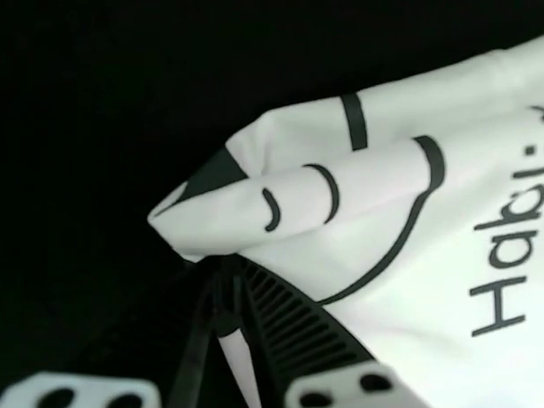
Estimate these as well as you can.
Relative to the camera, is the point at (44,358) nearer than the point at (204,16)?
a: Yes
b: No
b
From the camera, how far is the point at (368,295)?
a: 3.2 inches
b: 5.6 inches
b
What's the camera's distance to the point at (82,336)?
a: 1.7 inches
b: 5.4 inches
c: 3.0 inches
b
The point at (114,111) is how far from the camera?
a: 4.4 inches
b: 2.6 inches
a
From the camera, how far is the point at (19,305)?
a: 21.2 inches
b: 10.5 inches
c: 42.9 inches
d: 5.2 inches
d
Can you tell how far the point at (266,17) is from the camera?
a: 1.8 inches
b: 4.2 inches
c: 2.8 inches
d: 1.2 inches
b
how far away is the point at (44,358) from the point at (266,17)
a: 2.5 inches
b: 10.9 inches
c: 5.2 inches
c
